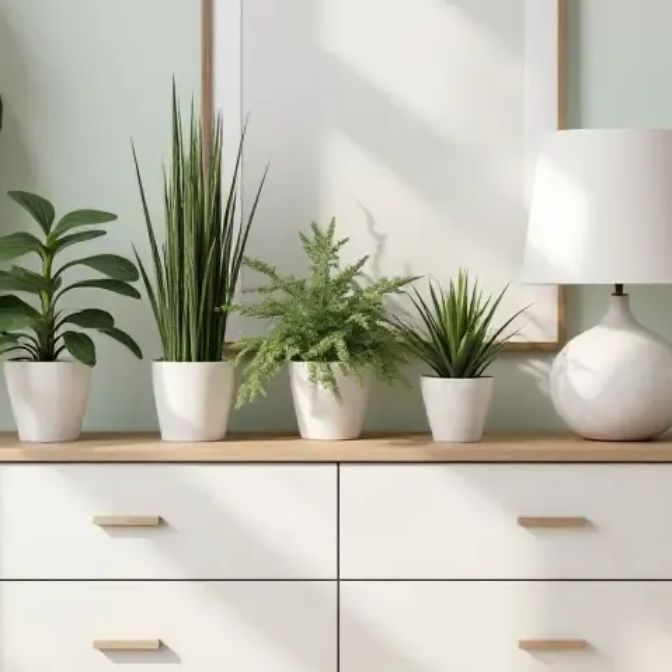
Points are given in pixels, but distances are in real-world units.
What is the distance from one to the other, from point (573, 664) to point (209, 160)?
3.48 ft

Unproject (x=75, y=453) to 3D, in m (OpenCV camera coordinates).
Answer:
(-0.43, 0.19, 2.63)

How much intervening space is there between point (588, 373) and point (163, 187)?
0.88 m

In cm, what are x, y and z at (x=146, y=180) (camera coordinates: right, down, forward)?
(-36, -30, 304)

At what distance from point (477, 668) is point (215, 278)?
0.80m

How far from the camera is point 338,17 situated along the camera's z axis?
3.03 m

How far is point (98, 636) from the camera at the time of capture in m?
2.63

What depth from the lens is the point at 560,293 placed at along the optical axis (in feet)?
9.97

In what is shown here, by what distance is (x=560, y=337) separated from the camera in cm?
304

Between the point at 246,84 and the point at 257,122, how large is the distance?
0.08 m

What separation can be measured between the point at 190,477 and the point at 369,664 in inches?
16.7

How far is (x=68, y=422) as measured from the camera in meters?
2.71

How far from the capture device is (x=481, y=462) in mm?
2646

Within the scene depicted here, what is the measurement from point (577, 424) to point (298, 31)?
91cm

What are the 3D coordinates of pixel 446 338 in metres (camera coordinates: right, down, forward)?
(0.19, 0.00, 2.78)

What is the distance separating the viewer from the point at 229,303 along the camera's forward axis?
9.14 feet

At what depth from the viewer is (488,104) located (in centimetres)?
303

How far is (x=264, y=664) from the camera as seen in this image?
8.65 feet
